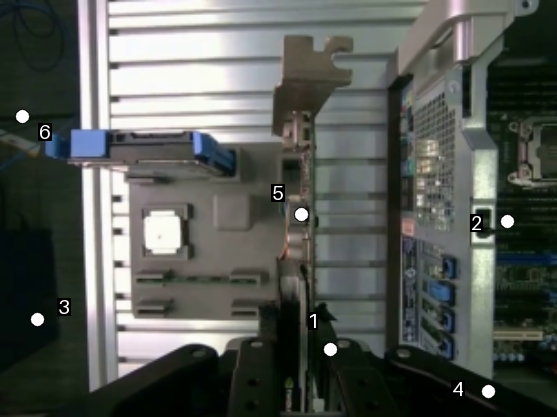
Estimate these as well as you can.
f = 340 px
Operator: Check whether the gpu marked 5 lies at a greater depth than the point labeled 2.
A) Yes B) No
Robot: B
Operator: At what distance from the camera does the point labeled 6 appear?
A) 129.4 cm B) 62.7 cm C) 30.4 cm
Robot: A
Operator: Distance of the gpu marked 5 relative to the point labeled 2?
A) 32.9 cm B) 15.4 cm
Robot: A
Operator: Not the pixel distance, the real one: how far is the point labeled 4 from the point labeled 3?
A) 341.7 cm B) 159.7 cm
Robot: B
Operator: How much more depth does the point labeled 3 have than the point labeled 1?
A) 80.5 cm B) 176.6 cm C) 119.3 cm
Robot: C
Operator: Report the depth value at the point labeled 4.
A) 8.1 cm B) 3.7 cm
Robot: A
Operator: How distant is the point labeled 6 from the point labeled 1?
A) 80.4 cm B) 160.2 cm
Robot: B
